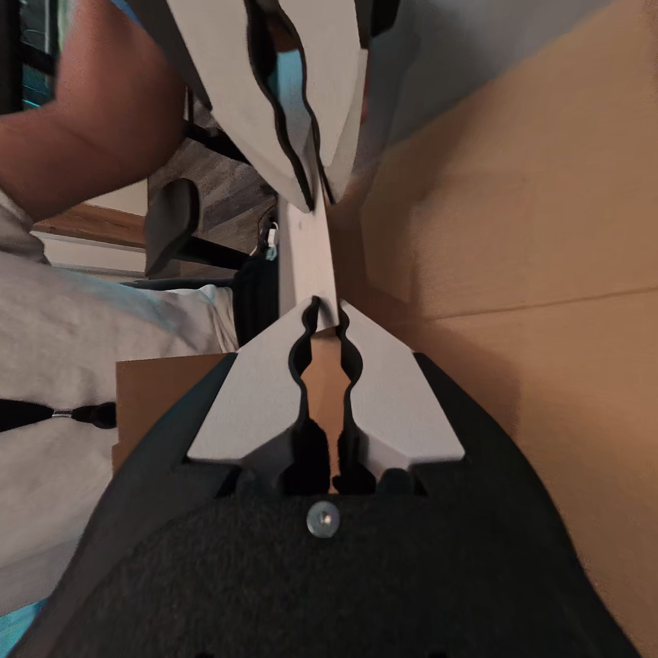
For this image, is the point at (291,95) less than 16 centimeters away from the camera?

no

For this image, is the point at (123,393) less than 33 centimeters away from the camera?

yes

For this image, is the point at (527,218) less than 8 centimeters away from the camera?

no

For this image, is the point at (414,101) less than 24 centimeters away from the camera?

yes

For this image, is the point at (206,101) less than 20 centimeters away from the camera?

yes

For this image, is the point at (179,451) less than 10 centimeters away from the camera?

yes

